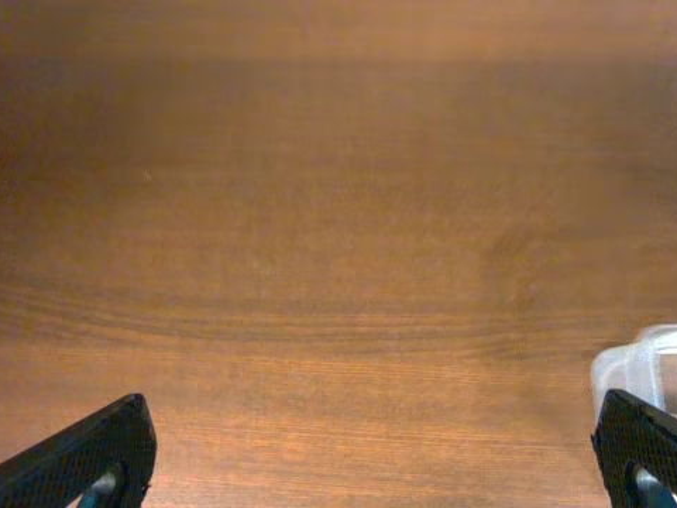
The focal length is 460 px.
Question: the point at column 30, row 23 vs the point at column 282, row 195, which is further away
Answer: the point at column 30, row 23

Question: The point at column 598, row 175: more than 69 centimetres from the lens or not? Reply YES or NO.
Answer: NO

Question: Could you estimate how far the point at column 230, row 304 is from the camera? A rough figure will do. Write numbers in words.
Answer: thirty-nine centimetres

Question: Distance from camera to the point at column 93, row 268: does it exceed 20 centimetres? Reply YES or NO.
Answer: YES

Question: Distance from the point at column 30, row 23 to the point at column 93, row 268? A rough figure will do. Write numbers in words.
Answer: twenty-eight centimetres

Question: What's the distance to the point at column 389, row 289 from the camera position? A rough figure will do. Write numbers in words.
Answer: thirty-seven centimetres

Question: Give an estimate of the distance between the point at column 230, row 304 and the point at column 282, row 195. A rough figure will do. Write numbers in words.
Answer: ten centimetres

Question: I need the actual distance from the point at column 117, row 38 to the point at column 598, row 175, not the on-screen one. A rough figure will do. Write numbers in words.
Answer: forty-eight centimetres

